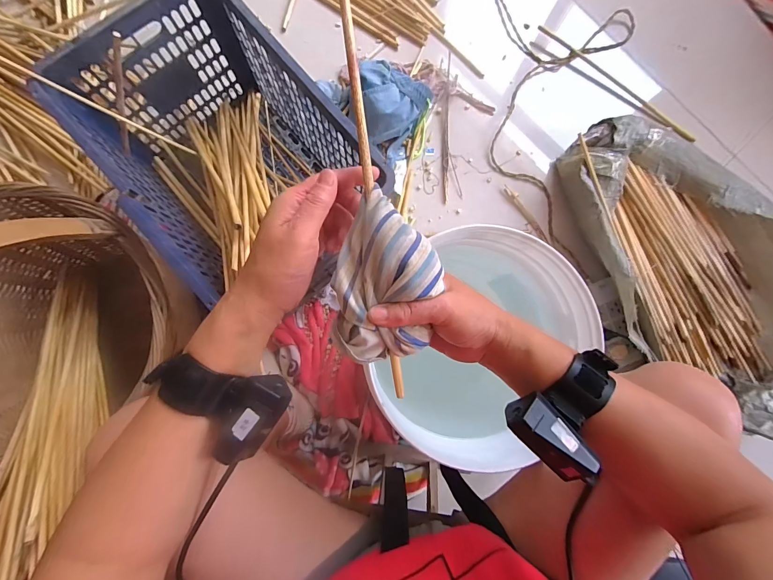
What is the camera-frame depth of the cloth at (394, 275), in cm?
26.5
